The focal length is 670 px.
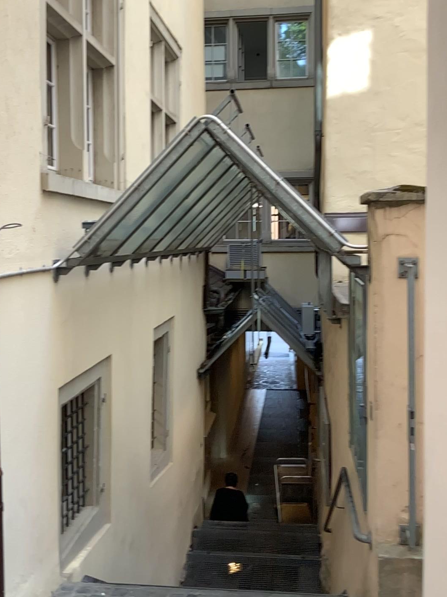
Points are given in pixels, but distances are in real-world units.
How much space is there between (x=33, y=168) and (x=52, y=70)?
0.74 metres

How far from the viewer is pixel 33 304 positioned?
369 centimetres

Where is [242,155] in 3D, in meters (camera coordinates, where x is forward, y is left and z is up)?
(3.78, -0.11, 0.81)

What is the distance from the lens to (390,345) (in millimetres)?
3413

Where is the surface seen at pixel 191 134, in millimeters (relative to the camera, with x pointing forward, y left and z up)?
(3883, 187, 964)

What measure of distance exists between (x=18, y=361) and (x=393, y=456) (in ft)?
6.55

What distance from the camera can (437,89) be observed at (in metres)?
1.82

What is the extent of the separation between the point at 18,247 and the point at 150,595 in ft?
7.10

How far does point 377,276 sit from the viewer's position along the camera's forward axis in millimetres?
3410

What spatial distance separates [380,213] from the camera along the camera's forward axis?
3.39m

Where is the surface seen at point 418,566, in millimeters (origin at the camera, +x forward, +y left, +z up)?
(3286, -929, -1272)

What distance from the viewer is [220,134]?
381 centimetres

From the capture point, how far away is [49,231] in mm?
3885

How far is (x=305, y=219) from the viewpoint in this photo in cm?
393

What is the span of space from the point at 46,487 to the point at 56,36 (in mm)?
2705

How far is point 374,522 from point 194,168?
2.36 meters

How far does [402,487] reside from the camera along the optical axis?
349 cm
